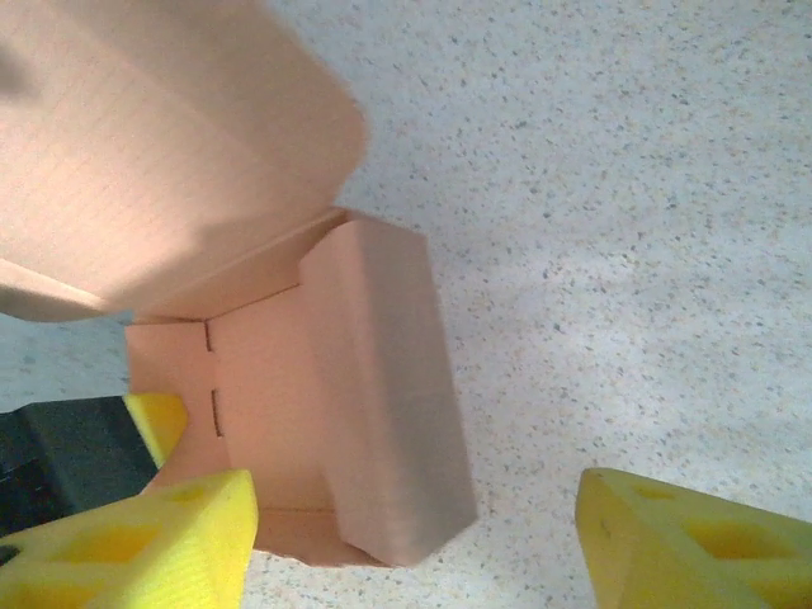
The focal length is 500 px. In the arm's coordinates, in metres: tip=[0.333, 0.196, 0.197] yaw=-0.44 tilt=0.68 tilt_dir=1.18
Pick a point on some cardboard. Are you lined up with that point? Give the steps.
Cardboard: pixel (286, 339)
Where the gripper would land, going straight down: (423, 466)
Offset right in the image ≈ -0.061 m
Offset up in the image ≈ 0.050 m
Image right, in the arm's axes = (cos(yaw), sin(yaw)) = (cos(-0.44), sin(-0.44)) = (0.905, -0.426)
Image up, in the arm's axes = (-sin(yaw), cos(yaw)) = (0.426, 0.905)
Move = offset right × image right + offset up × image up = -0.061 × (0.905, -0.426) + 0.050 × (0.426, 0.905) = (-0.034, 0.071) m
New position = tip + move = (0.333, 0.196) + (-0.034, 0.071) = (0.299, 0.267) m
Length of the move = √((-0.034)² + 0.071²) = 0.079 m
Lined up (within 0.02 m)? 0.079 ≥ 0.02, so no
